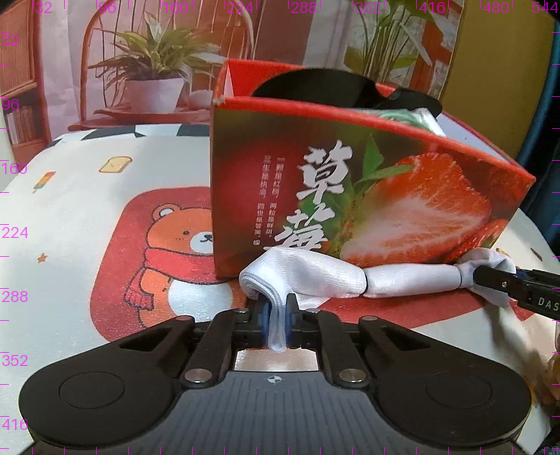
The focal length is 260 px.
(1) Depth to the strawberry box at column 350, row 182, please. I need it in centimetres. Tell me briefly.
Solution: The strawberry box at column 350, row 182 sits about 14.5 cm away.
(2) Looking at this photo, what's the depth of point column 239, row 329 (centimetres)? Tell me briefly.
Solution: Maybe 9.4 cm.
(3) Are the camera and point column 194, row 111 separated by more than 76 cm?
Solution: no
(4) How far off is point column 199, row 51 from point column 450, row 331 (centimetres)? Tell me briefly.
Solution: Approximately 62.9 cm.
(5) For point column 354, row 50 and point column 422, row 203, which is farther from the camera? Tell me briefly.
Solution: Point column 354, row 50, by depth.
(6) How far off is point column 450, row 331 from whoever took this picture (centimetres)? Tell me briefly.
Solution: 17.8 cm.
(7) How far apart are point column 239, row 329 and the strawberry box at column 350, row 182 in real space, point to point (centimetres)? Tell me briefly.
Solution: It comes to 10.1 cm.
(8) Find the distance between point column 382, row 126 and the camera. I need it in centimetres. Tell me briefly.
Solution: Depth: 12.3 cm.
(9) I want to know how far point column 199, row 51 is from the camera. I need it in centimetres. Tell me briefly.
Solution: Maybe 44.0 cm.
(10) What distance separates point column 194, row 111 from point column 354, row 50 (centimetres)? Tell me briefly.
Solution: Roughly 40.0 cm.
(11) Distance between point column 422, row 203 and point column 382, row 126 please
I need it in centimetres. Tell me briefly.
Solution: I get 7.2 cm.
